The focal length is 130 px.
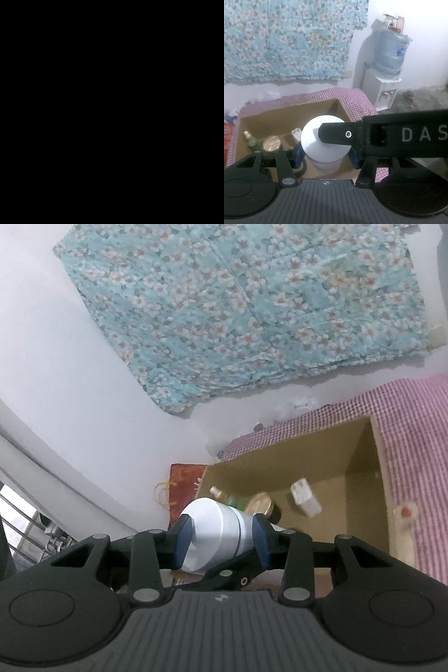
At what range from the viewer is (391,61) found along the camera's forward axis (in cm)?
86.6

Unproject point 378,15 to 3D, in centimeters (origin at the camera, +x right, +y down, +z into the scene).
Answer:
(35.1, -76.3, 77.7)

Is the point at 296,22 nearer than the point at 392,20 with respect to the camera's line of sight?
Yes

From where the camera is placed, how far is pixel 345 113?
338mm

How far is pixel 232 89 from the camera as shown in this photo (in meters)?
0.772

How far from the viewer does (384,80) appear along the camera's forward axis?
3.181 ft

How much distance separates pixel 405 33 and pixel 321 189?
1395mm

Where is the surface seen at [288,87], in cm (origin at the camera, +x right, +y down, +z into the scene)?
(-38.3, -20.2, 98.0)

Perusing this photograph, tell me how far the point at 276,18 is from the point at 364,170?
0.879 m

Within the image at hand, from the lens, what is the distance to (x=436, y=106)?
1440 mm

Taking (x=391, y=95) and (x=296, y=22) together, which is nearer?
(x=296, y=22)

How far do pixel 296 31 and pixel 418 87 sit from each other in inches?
69.32

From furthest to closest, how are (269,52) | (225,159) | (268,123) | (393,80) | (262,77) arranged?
1. (393,80)
2. (262,77)
3. (269,52)
4. (225,159)
5. (268,123)

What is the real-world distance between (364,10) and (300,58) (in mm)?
616

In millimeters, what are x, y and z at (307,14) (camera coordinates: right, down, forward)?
(-166, -625, 631)

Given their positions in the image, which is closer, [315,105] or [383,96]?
[315,105]

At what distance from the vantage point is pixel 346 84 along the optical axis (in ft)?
3.820

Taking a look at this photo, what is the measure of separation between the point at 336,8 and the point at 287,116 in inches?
31.02

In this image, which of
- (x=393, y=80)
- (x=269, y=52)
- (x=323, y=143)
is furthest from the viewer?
(x=393, y=80)

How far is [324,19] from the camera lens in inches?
27.30

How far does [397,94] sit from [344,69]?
2.799 feet

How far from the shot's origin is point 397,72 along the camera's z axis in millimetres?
937

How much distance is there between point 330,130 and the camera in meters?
0.096
